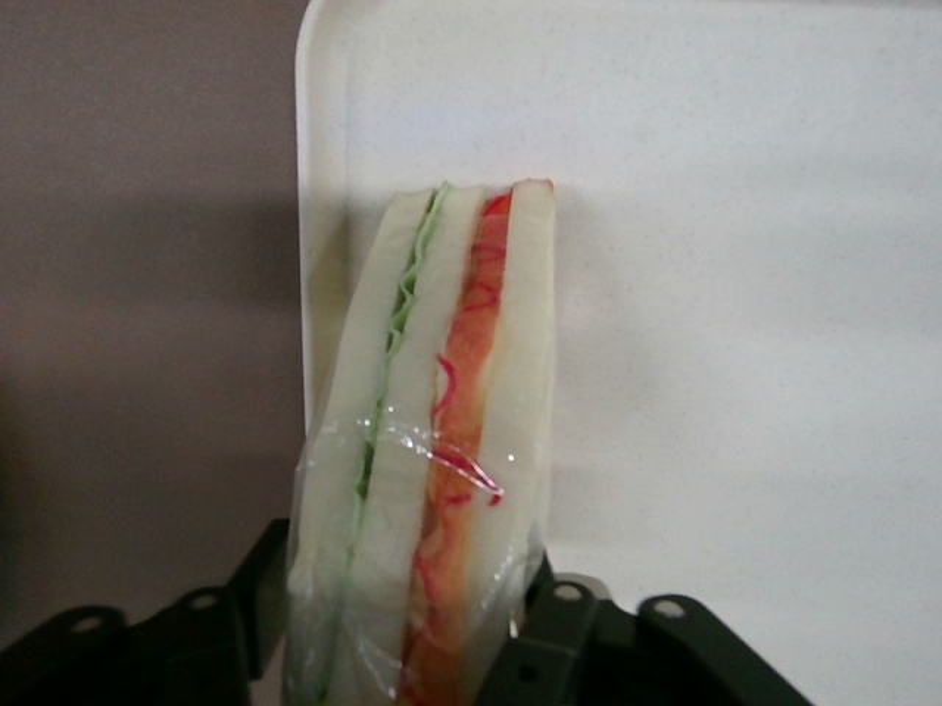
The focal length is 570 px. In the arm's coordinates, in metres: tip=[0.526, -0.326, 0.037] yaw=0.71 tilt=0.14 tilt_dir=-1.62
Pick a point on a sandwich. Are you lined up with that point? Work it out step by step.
Sandwich: pixel (443, 443)
Going straight down, the gripper lands at: (451, 479)
Gap right in the image: about 0.008 m
Gap up in the image: about 0.043 m
Image right, in the arm's axes = (cos(yaw), sin(yaw)) = (cos(0.71), sin(0.71)) = (0.758, 0.652)
Image up, in the arm's axes = (-sin(yaw), cos(yaw)) = (-0.652, 0.758)
Move = gap right * image right + gap up * image up = 0.008 * (0.758, 0.652) + 0.043 * (-0.652, 0.758) = (-0.022, 0.038) m
Goal = tip + move = (0.526, -0.326) + (-0.022, 0.038) = (0.504, -0.288) m
Length of the move = sqrt((-0.022)^2 + 0.038^2) = 0.044 m
Lined up (within 0.02 m)? 0.044 >= 0.02, so no
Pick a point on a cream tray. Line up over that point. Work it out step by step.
Cream tray: pixel (736, 294)
Going straight down, the gripper lands at: (451, 479)
Gap right in the image: about 0.089 m
Gap up in the image: about 0.066 m
Image right, in the arm's axes = (cos(yaw), sin(yaw)) = (cos(0.71), sin(0.71)) = (0.758, 0.652)
Image up, in the arm's axes = (-sin(yaw), cos(yaw)) = (-0.652, 0.758)
Move = gap right * image right + gap up * image up = 0.089 * (0.758, 0.652) + 0.066 * (-0.652, 0.758) = (0.024, 0.108) m
Goal = tip + move = (0.526, -0.326) + (0.024, 0.108) = (0.550, -0.218) m
Length of the move = sqrt(0.024^2 + 0.108^2) = 0.111 m
Lined up already (within 0.02 m)? 0.111 >= 0.02, so no
